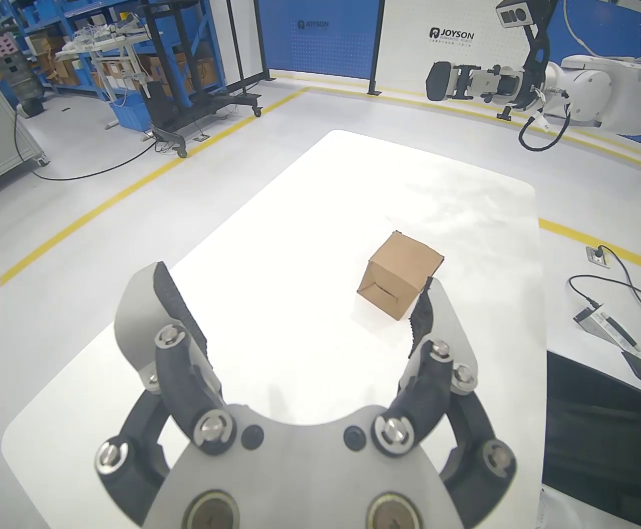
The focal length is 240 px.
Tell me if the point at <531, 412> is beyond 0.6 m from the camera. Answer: No
